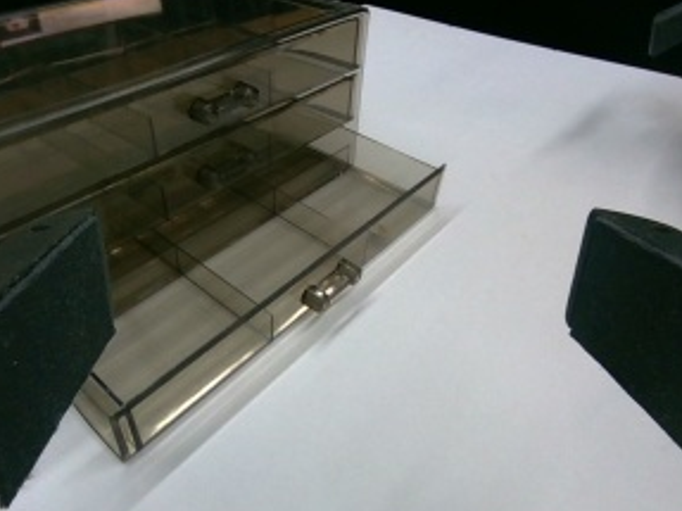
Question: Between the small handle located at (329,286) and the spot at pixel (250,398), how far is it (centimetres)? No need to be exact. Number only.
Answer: 6

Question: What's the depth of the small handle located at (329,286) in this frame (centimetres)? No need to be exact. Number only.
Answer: 24

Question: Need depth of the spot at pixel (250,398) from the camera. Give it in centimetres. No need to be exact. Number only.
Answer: 22

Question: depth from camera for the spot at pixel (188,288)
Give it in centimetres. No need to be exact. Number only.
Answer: 26

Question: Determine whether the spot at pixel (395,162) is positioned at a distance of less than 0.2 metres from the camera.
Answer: No.

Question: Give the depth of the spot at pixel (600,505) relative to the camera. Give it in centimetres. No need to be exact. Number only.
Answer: 19

